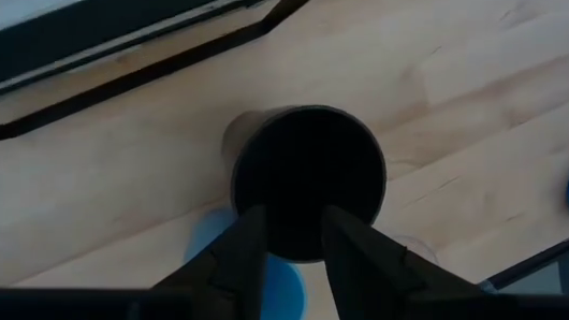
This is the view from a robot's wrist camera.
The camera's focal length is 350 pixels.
[request] Distance between end-effector fingertips and the black cup at (307, 175)? Round it. Spell it out.
[reply] five inches
[request] What is the Euclidean distance from the gripper fingertips to the blue cup at (283, 309)? Round it. Spell it out.
[reply] five inches
